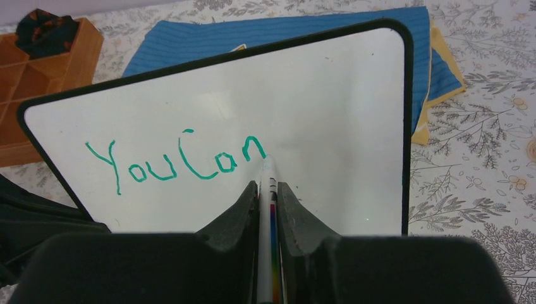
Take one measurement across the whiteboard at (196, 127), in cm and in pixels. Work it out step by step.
Real size ≈ 30.5 cm
Edge pixels: (23, 127), (409, 127)
Size in pixels = 409 − 23 = 386 px
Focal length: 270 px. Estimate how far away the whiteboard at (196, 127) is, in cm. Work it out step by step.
Distance from the camera = focal length × real size / size in pixels = 270 × 30.5 / 386 = 21.3 cm
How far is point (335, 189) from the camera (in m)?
0.236
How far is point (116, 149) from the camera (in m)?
0.226
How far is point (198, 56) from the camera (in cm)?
45.0
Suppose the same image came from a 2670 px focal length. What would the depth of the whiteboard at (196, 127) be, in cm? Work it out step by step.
Distance from the camera = focal length × real size / size in pixels = 2670 × 30.5 / 386 = 211.0 cm
